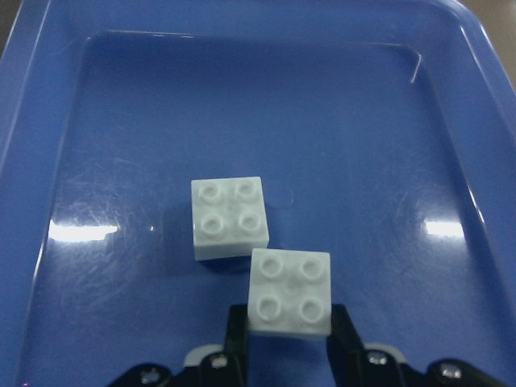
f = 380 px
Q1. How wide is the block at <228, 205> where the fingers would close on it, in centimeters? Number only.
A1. 3.1

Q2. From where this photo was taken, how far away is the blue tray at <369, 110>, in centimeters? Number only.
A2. 22.6

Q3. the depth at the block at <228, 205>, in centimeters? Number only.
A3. 16.5

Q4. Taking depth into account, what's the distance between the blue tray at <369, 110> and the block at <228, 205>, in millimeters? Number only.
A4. 115

